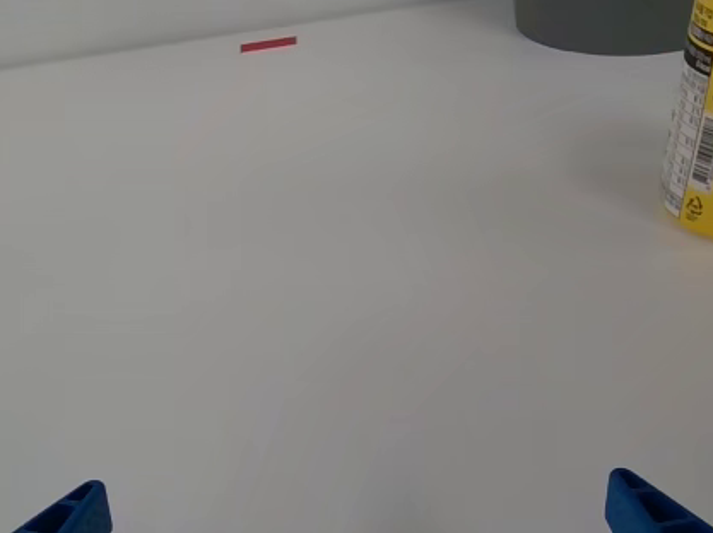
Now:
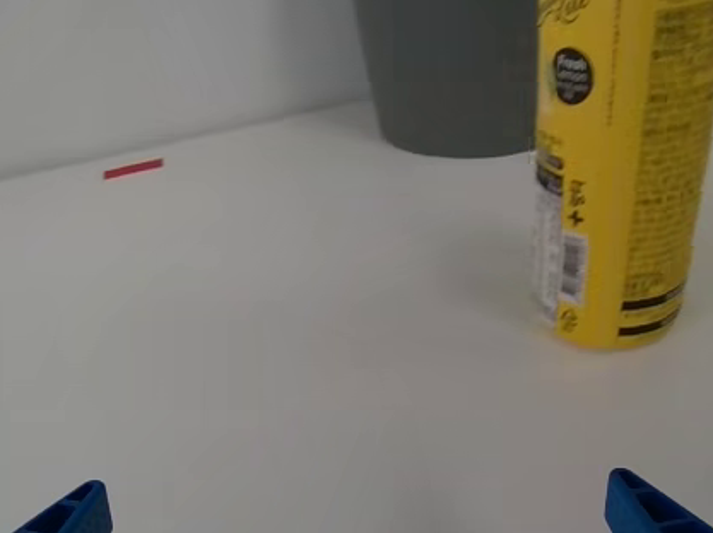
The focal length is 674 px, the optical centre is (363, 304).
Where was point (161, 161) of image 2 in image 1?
[296, 39]
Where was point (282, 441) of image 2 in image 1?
[400, 288]
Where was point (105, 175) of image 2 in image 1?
[241, 48]
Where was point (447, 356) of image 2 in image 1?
[565, 232]
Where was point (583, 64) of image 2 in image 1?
out of view
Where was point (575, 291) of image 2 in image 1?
[706, 178]
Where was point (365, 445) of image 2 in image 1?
[477, 299]
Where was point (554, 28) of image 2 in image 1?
out of view
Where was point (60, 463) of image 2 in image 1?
[200, 286]
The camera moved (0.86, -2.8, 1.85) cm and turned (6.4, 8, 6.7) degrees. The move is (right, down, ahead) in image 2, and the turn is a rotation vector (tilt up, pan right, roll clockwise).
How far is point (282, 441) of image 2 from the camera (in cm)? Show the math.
In image 1: (400, 288)
Lens distortion: small
With the camera's turn undone = (400, 288) rotated by (-6.4, -8, -6.7) degrees = (308, 365)
Disparity in y = 365 - 441 = -76 px
Pixels from centre = 365 - 304 = 61 px
Depth = (focal length * move down - pixels from centre * move ahead) / disparity = (674 * (-2.8) - 61 * 1.85) / (-76) = (-1887.2 - 112.85) / (-76) = -2000.05 / (-76) = 26.3 cm
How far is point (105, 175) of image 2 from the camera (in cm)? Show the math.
In image 1: (241, 48)
Lens distortion: small
With the camera's turn undone = (241, 48) rotated by (-6.4, -8, -6.7) degrees = (122, 144)
Disparity in y = 144 - 175 = -31 px
Pixels from centre = 144 - 304 = -160 px
Depth = (focal length * move down - pixels from centre * move ahead) / disparity = (674 * (-2.8) - (-160) * 1.85) / (-31) = (-1887.2 - (-296)) / (-31) = -1591.2 / (-31) = 51.3 cm
